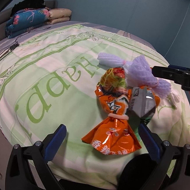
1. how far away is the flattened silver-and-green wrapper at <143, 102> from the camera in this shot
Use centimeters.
10.6 centimeters
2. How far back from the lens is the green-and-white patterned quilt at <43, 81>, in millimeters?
170 millimeters
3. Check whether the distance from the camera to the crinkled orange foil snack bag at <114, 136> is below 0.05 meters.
no
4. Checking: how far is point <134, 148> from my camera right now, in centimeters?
10.6 centimeters
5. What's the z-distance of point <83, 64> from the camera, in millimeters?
246 millimeters
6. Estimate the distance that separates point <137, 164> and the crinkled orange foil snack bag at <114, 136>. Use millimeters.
69 millimeters
